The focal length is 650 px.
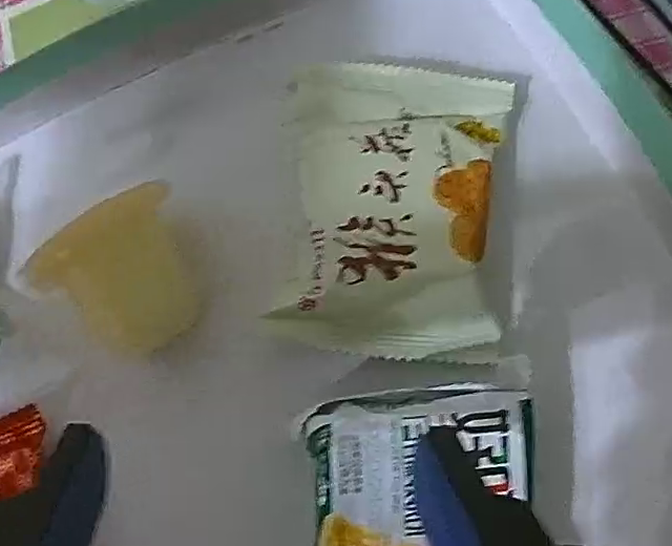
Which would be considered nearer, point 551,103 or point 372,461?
point 372,461

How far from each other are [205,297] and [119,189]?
4.7 cm

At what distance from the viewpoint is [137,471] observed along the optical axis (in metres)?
0.171

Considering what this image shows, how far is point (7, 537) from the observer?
7.4 centimetres

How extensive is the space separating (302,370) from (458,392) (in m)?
0.047

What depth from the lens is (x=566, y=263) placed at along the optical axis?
0.186 m

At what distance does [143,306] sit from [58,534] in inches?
3.39

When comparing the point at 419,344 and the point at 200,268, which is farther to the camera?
the point at 200,268

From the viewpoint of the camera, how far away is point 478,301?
6.56 inches

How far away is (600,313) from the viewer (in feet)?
0.592

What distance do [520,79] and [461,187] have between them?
6.0cm

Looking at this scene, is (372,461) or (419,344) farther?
(419,344)

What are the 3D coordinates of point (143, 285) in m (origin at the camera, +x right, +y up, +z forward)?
(-0.049, -0.003, 0.161)

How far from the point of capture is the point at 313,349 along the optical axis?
0.592 ft

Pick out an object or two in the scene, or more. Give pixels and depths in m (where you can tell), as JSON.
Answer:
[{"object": "box", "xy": [627, 227], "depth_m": 0.188}, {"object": "corn-print pack", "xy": [400, 515]}, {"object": "yellow jelly cup", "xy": [127, 278], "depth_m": 0.160}]

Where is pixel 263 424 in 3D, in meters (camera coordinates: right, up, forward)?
(-0.020, -0.042, 0.174)

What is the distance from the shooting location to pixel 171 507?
0.167 meters

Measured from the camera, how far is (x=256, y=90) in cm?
20.7
